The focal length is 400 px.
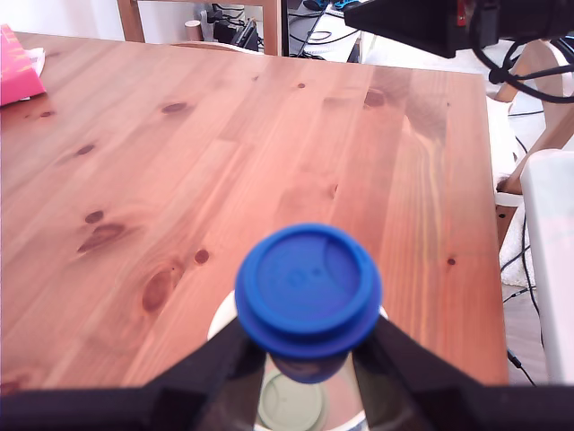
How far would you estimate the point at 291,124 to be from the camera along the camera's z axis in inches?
17.23

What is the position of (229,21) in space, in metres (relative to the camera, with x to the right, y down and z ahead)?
(-0.184, -0.602, 1.236)

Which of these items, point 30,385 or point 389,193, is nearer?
point 30,385

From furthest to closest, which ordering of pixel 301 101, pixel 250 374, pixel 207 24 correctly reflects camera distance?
pixel 207 24 > pixel 301 101 > pixel 250 374

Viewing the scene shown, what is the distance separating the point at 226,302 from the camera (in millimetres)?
192

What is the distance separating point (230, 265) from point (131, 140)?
8.08 inches

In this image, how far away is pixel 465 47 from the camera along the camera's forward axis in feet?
0.820

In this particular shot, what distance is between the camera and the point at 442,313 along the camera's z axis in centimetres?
27.3

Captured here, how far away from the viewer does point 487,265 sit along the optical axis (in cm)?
30.0

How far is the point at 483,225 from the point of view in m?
0.327

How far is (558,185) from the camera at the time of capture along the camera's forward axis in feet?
1.123

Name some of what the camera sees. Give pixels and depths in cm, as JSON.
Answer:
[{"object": "blue capsule", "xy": [308, 291], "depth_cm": 9.4}, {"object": "pale sage green capsule", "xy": [291, 406], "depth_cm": 18.3}]

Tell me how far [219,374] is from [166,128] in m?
0.397

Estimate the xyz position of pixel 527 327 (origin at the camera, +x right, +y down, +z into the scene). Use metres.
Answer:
(0.649, 0.295, 1.110)

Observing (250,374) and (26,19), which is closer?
(250,374)

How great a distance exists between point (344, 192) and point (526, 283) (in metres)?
1.066

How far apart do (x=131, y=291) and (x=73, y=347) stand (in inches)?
1.97

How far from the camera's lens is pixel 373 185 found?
14.36 inches
